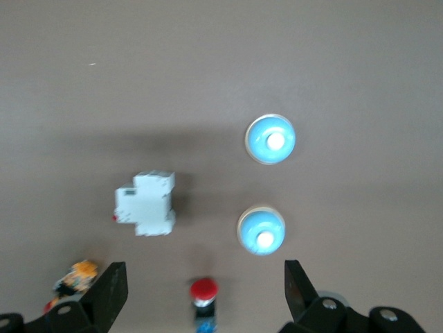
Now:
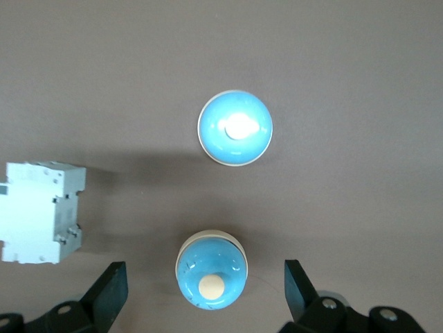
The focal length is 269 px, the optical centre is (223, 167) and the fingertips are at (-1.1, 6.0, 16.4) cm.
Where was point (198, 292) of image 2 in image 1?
[256, 244]
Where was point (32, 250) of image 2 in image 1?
[154, 227]
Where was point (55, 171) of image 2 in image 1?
[163, 178]
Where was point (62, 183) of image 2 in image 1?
[167, 186]
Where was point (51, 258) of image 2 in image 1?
[165, 231]
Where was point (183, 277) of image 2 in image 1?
[245, 236]
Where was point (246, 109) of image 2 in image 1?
[278, 129]
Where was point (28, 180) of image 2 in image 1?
[147, 185]
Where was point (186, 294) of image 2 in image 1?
[248, 246]
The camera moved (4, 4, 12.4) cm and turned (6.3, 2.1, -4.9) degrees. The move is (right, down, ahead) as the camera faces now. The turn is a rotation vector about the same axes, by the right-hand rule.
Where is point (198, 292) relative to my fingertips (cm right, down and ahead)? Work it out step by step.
Match in image 1: (256, 244)
Lens distortion: small
Without the rotation = (256, 244) rotated by (-6.3, -2.1, 4.9) degrees = (239, 279)
Disparity in x = 239 - 198 = 41 px
Pixels from centre = 239 - 223 = 16 px
Depth = (focal length * move right - pixels from centre * move ahead) / disparity = (269 * 4 - 16 * 12.4) / 41 = (1076 - 198.4) / 41 = 877.6 / 41 = 21.4 cm
Right of the camera = (x - centre x) * depth / focal length = (198 - 223) * 21.4 / 269 = -2.0 cm
Down from the camera = (y - centre y) * depth / focal length = (292 - 167) * 21.4 / 269 = 9.9 cm
Offset = (right, down, depth) - fingertips = (-2.0, 9.9, 21.4) - (-1.1, 6.0, 16.4) = (-0.9, 3.9, 5.0) cm
Between the fingers? no
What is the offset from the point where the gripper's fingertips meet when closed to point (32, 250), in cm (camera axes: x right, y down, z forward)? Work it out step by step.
Match in image 1: (154, 227)
Lens distortion: small
Without the rotation = (154, 227) rotated by (-6.3, -2.1, 4.9) degrees = (135, 253)
Disparity in x = 135 - 32 = 103 px
Pixels from centre = 135 - 223 = -88 px
Depth = (focal length * move right - pixels from centre * move ahead) / disparity = (269 * 4 - (-88) * 12.4) / 103 = (1076 - (-1091.2)) / 103 = 2167.2 / 103 = 21.0 cm
Right of the camera ≈ -15.1 cm
Down from the camera ≈ 6.6 cm
Offset = (right, down, depth) - fingertips = (-15.1, 6.6, 21.0) - (-1.1, 6.0, 16.4) = (-14.0, 0.6, 4.6) cm
Between the fingers? no
